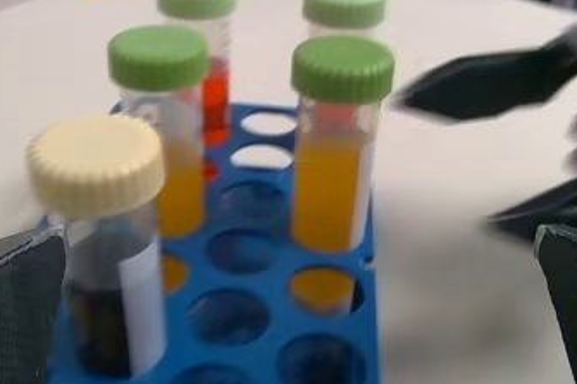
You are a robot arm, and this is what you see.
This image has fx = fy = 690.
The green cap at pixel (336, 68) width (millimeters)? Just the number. 32
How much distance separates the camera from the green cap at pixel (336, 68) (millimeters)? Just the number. 215
